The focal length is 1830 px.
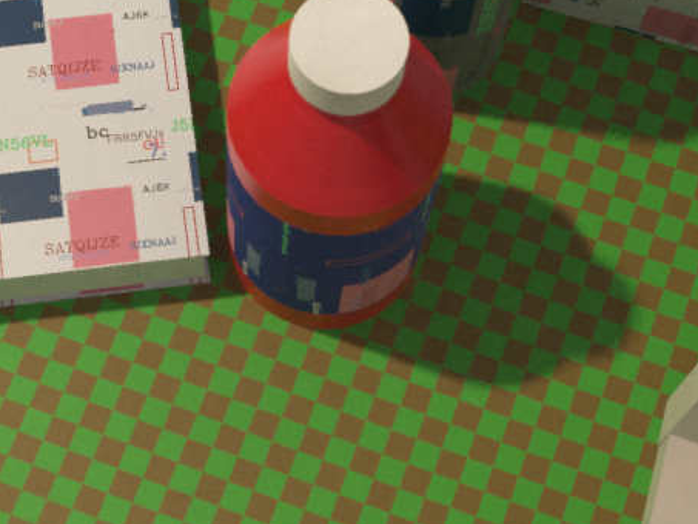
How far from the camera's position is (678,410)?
0.55 m

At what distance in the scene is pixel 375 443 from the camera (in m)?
0.57

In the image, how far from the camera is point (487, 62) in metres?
0.60

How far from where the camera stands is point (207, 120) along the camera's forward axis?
602 millimetres

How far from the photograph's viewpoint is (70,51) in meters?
0.58

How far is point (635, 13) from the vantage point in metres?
0.61

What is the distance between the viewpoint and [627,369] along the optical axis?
581mm

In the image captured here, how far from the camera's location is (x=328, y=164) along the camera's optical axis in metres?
0.48

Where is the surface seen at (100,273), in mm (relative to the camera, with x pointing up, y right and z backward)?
(-4, -77, -566)
